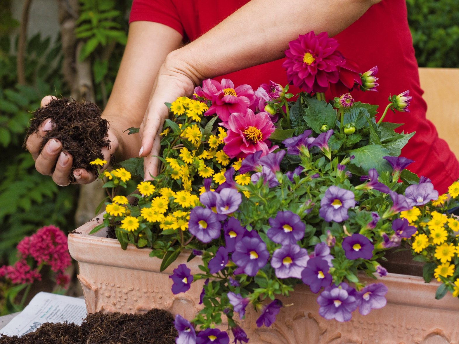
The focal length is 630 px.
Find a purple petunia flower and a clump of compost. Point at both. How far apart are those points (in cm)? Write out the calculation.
Purple petunia flower: pixel (289, 261), depth ≈ 77.9 cm
Clump of compost: pixel (74, 130), depth ≈ 98.6 cm
Gap across the image ≈ 36.1 cm
Depth gap = 98.6 - 77.9 = 20.7 cm
Straight-line distance = √(gap across the image² + depth gap²) = √(36.1² + 20.7²) = 41.6 cm
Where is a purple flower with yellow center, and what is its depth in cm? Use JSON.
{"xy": [336, 303], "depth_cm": 76.9}
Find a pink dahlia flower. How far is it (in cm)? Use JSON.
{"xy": [313, 62], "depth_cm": 91.0}
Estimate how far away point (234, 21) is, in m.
1.005
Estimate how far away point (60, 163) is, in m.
0.982
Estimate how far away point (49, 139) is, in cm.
98.3
